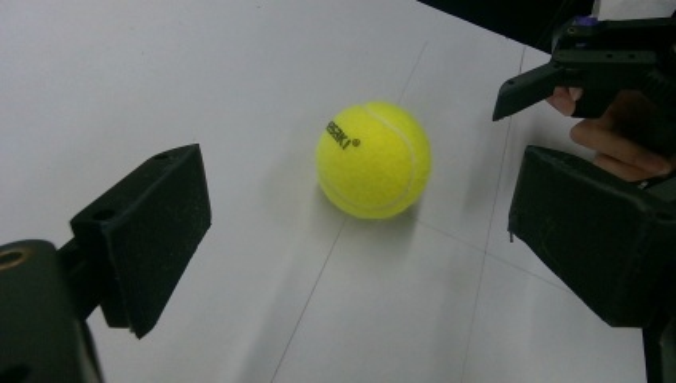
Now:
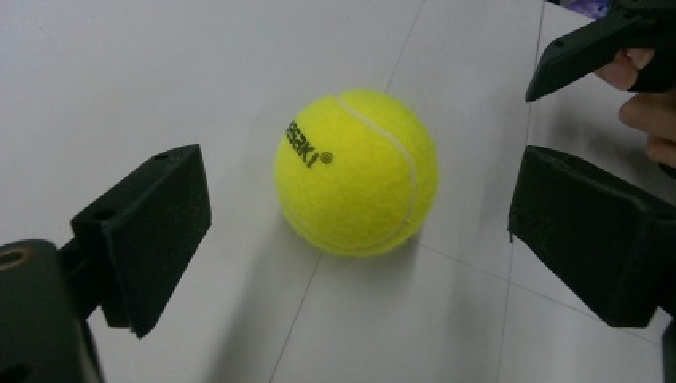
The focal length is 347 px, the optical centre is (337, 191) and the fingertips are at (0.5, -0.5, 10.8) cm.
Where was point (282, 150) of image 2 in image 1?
[324, 140]
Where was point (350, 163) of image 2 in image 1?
[371, 146]
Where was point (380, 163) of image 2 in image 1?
[391, 147]
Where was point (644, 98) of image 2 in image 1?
[587, 122]
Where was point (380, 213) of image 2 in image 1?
[390, 180]
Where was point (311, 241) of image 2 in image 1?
[340, 206]
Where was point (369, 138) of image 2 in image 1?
[384, 130]
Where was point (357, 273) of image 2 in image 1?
[372, 236]
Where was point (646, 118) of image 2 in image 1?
[588, 138]
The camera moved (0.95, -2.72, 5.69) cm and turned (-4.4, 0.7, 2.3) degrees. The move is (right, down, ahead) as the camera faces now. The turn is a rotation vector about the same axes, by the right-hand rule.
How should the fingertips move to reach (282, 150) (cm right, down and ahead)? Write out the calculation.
Same point in image 1: (324, 140)
Lens distortion: small
With the camera's turn undone = (324, 140) rotated by (4.4, -0.7, -2.3) degrees = (317, 113)
Parallax in y = 113 - 150 = -37 px
Pixels from centre = 113 - 191 = -78 px
Depth = (focal length * move down - pixels from centre * move ahead) / parallax = (347 * (-2.72) - (-78) * 5.69) / (-37) = (-943.84 - (-443.82)) / (-37) = -500.02 / (-37) = 13.5 cm
Right of the camera = (x - centre x) * depth / focal length = (282 - 337) * 13.5 / 347 = -2.1 cm
Down from the camera = (y - centre y) * depth / focal length = (150 - 191) * 13.5 / 347 = -1.6 cm
Offset = (right, down, depth) - fingertips = (-2.1, -1.6, 13.5) - (0.5, -0.5, 10.8) = (-2.6, -1.1, 2.7) cm
Between the fingers? no
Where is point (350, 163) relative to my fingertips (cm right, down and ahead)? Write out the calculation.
Same point in image 1: (371, 146)
Lens distortion: small
With the camera's turn undone = (371, 146) rotated by (4.4, -0.7, -2.3) degrees = (365, 117)
Parallax in y = 117 - 163 = -46 px
Pixels from centre = 117 - 191 = -74 px
Depth = (focal length * move down - pixels from centre * move ahead) / parallax = (347 * (-2.72) - (-74) * 5.69) / (-46) = (-943.84 - (-421.06)) / (-46) = -522.78 / (-46) = 11.4 cm
Right of the camera = (x - centre x) * depth / focal length = (350 - 337) * 11.4 / 347 = 0.4 cm
Down from the camera = (y - centre y) * depth / focal length = (163 - 191) * 11.4 / 347 = -0.9 cm
Offset = (right, down, depth) - fingertips = (0.4, -0.9, 11.4) - (0.5, -0.5, 10.8) = (-0.1, -0.4, 0.6) cm
Between the fingers? maybe
